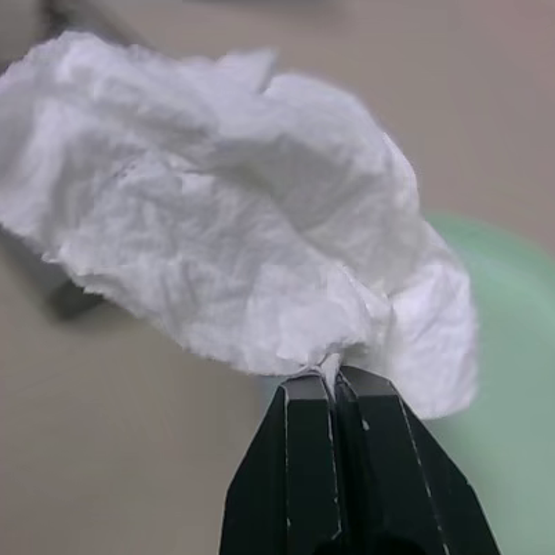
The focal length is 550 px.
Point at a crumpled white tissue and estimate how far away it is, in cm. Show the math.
Pixel: (231, 207)
Edges: (164, 331), (312, 78)
Apparent size = sqrt((312 - 164)^2 + (331 - 78)^2) = 293 px
Real size: about 6.0 cm
Depth = focal length * real size / apparent size = 550 * 6.0 / 293 = 11.3 cm
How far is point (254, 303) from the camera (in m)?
0.107
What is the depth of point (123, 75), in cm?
9.1
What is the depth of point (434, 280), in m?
0.124
